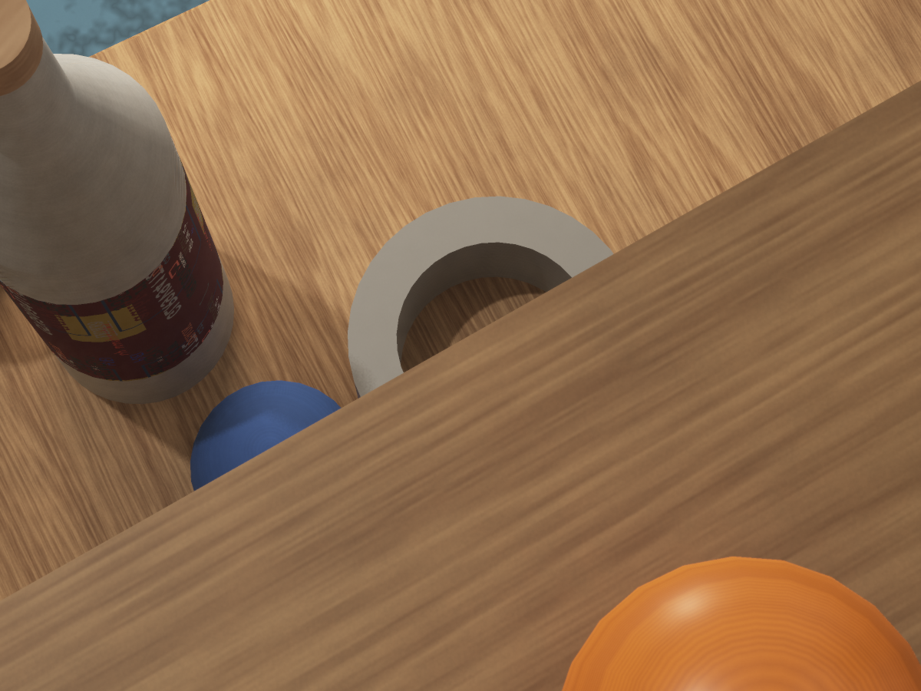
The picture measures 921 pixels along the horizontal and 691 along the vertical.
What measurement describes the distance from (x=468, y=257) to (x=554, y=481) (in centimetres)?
42.7

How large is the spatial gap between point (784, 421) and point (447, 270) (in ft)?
1.421

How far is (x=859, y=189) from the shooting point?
1.469 ft

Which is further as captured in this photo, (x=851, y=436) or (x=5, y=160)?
(x=5, y=160)

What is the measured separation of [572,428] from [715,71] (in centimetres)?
49.8

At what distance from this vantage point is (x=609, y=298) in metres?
0.442

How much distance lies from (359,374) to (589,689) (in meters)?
0.460

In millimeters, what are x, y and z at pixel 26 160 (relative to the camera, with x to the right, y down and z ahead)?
(-131, -56, 652)

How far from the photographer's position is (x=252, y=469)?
43.4 centimetres

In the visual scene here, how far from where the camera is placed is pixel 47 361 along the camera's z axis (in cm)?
87.9

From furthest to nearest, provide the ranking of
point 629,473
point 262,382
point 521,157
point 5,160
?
point 521,157, point 262,382, point 5,160, point 629,473

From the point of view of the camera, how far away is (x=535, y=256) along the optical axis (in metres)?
0.847

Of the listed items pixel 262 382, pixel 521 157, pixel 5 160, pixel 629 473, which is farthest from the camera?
pixel 521 157

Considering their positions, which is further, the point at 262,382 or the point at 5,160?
the point at 262,382

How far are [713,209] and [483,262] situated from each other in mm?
421

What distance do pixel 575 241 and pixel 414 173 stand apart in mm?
91

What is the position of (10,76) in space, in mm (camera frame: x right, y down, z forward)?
(-124, -74, 597)

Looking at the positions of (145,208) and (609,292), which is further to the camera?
(145,208)

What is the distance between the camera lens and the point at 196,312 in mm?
807

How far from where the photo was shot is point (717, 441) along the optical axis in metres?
0.435

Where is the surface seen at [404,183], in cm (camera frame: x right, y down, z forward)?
(-2.3, -6.7, 89.7)

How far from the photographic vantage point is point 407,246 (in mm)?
840

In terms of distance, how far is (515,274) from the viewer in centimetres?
88.0
